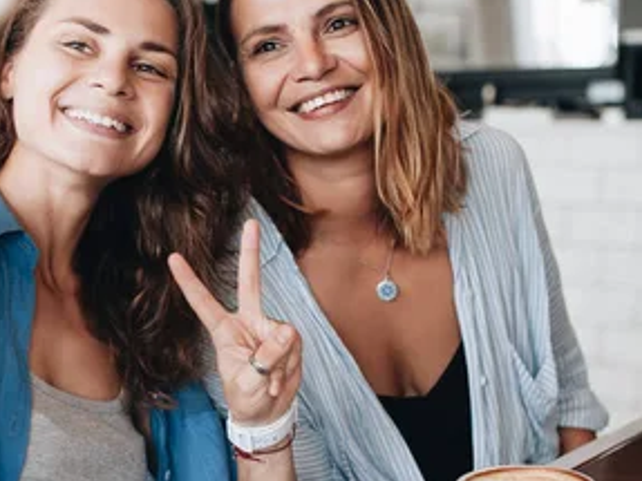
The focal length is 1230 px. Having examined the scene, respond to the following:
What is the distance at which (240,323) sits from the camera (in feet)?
4.34

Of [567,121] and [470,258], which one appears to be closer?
[470,258]

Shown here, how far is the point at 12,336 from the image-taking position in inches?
50.1

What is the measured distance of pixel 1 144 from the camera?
148cm

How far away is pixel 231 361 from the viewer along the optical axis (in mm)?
1317

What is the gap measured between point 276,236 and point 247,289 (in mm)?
430

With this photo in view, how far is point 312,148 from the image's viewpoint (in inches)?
70.3

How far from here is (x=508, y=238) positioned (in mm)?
1941

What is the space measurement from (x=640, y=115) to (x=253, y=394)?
2.73m

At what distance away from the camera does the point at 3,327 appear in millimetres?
1266

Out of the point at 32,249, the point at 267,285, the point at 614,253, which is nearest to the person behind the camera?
the point at 32,249

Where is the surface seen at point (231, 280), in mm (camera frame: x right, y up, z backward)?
(-120, -54, -1654)

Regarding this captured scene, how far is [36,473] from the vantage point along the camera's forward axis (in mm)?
1277

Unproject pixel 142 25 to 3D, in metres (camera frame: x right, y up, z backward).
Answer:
(-0.21, 0.25, -1.44)

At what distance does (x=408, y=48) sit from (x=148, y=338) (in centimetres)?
63

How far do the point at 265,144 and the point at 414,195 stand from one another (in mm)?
234

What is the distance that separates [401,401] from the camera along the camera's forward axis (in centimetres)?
177

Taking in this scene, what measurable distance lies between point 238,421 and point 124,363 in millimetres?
166

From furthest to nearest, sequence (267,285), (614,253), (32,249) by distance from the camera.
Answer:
(614,253) > (267,285) > (32,249)

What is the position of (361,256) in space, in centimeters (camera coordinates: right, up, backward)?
(6, -2, -191)

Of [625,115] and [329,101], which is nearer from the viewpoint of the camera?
[329,101]

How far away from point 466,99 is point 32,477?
3.31m
